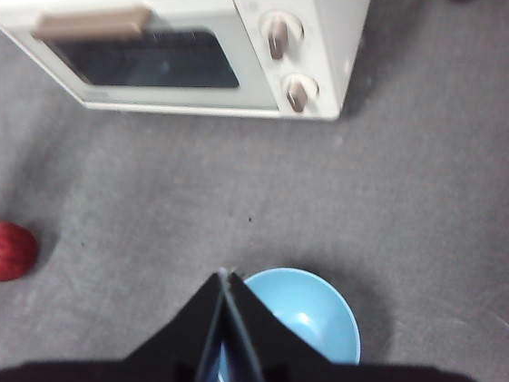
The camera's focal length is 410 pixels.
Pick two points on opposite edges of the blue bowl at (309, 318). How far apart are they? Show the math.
Real size: about 9.7 cm
Edge pixels: (271, 269), (359, 356)
Apparent size = sqrt((359 - 271)^2 + (356 - 269)^2) = 124 px
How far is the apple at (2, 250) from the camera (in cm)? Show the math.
Real size: about 7.3 cm
Edge pixels: (2, 220), (2, 280)
Apparent size = 280 - 220 = 60 px
Distance from the camera = focal length * real size / apparent size = 410 * 7.3 / 60 = 49.9 cm
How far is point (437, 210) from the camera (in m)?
0.387
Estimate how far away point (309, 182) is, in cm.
44.4
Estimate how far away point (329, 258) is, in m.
0.404
